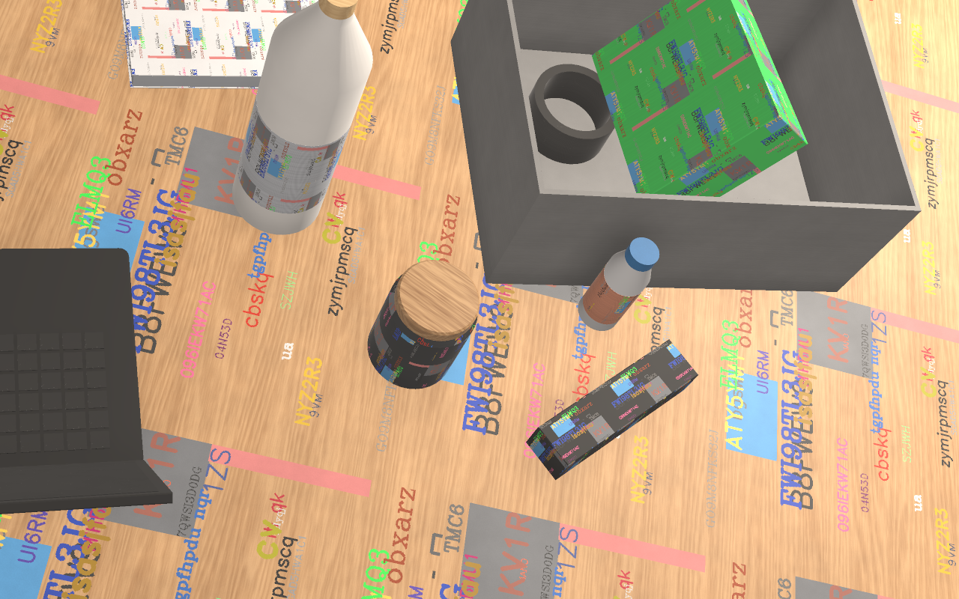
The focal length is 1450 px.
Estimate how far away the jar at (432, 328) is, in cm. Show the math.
Real size ≈ 7.9 cm
Edge pixels: (383, 304), (463, 344)
Size in the image = √((463 − 383)² + (344 − 304)²) = 89 px
Depth = focal length × real size ÷ size in the image = 1450 × 7.9 ÷ 89 = 128.7 cm
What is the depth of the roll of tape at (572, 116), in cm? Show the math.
Real size ≈ 10.6 cm
Edge pixels: (563, 64), (580, 162)
Size in the image = √((580 − 563)² + (162 − 64)²) = 99 px
Depth = focal length × real size ÷ size in the image = 1450 × 10.6 ÷ 99 = 155.3 cm
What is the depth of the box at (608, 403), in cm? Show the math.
Real size ≈ 4.9 cm
Edge pixels: (597, 387), (627, 429)
Size in the image = √((627 − 597)² + (429 − 387)²) = 52 px
Depth = focal length × real size ÷ size in the image = 1450 × 4.9 ÷ 52 = 136.6 cm
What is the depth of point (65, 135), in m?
1.384
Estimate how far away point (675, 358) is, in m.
1.419
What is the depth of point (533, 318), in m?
1.438
